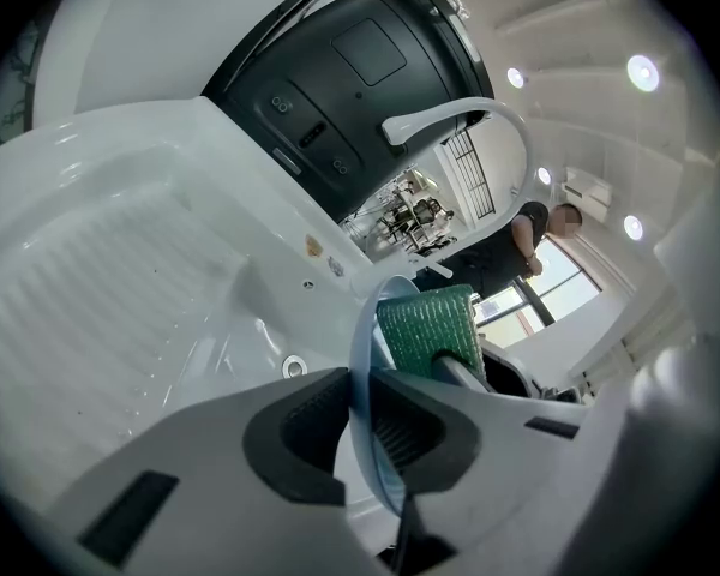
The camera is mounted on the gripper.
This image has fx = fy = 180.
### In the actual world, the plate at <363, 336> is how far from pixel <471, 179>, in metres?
6.793 m.

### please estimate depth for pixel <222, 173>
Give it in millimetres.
175 mm.

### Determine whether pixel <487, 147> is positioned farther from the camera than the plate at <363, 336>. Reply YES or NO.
YES.

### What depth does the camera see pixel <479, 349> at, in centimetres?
11.4 cm.

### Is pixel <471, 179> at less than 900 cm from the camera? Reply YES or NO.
YES.

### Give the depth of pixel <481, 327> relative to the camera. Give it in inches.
175.4 in.

